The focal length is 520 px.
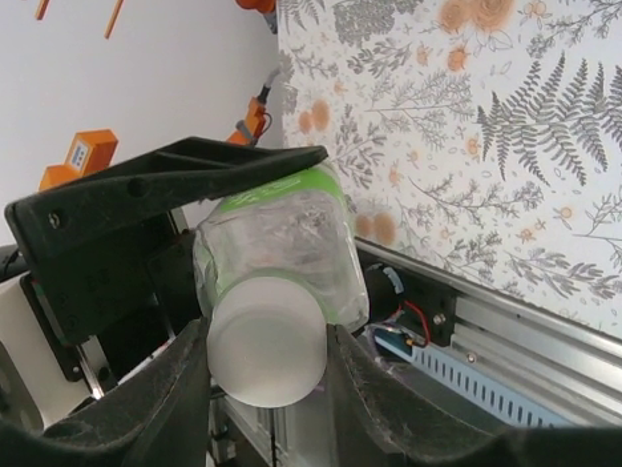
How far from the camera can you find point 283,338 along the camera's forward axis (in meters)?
0.129

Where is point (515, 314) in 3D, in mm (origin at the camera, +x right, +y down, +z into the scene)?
(190, 77, 497)

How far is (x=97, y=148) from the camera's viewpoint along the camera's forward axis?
71.6 cm

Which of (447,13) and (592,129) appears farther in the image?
(447,13)

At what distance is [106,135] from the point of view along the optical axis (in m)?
0.720

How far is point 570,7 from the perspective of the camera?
40.6 centimetres

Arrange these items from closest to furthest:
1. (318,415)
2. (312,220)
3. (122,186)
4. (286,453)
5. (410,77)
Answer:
(312,220), (122,186), (410,77), (318,415), (286,453)

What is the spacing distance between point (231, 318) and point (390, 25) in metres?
0.507

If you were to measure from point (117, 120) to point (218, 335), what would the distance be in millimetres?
669

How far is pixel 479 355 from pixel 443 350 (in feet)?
0.164

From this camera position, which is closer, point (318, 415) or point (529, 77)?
point (529, 77)

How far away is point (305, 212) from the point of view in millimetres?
176

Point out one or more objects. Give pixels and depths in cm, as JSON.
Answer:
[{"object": "white cap", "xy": [263, 326], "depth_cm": 12.8}]

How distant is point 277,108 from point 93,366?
0.699 m

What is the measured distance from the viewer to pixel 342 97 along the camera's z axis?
25.95 inches

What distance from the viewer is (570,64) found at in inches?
16.27

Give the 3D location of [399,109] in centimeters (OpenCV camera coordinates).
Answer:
(9.4, -13.2, 57.8)

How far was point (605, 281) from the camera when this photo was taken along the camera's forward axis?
0.418 meters
